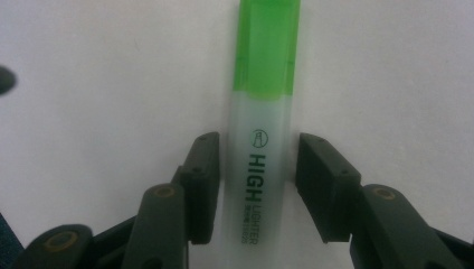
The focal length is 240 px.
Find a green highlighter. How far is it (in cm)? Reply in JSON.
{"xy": [258, 131], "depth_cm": 8.7}
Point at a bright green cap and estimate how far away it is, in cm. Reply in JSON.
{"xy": [268, 16], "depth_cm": 8.2}
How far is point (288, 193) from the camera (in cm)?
9.9
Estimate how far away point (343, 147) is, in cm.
11.0
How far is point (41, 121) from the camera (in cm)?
10.8
